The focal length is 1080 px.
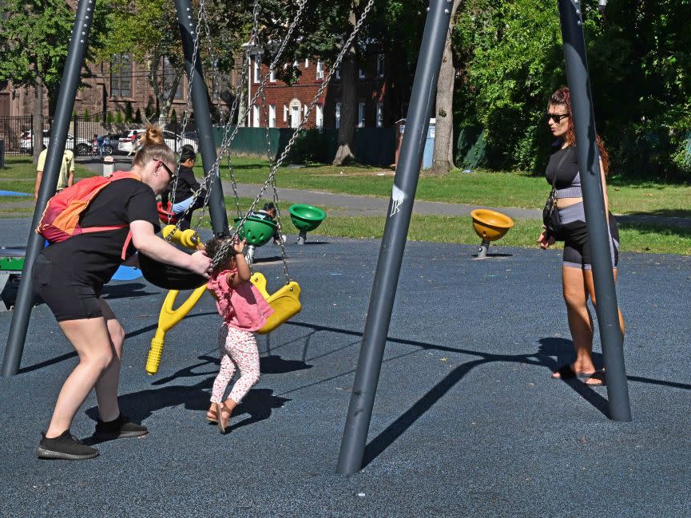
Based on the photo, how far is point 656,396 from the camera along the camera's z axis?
6450 millimetres

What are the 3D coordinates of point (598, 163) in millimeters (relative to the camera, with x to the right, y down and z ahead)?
(1383, -524, 5923)

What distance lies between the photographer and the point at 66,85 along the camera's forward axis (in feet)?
23.7

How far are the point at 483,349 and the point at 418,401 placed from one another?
165 centimetres

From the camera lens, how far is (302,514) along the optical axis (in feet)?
14.3

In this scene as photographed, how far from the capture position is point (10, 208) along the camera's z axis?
2491 centimetres

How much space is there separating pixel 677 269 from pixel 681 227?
717 cm

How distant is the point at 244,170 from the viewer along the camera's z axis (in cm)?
4663

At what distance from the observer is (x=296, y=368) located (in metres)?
7.30

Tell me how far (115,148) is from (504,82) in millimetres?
30646

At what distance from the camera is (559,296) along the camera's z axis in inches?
408

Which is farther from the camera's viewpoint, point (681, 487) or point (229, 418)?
point (229, 418)

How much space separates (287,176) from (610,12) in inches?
536

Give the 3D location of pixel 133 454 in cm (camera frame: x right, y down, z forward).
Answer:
(-104, 96, 525)

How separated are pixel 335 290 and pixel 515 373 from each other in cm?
411

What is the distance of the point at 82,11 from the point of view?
7.15m

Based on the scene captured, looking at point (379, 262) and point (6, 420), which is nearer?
point (379, 262)

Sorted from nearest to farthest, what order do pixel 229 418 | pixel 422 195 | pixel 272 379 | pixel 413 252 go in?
pixel 229 418 → pixel 272 379 → pixel 413 252 → pixel 422 195

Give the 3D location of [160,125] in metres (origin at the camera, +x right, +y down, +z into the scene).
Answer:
(-0.97, -0.70, 5.61)

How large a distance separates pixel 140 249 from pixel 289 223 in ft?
49.6

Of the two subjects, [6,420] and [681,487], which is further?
[6,420]

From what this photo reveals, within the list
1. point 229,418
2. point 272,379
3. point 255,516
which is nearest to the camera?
point 255,516

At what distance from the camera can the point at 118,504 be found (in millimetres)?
4480
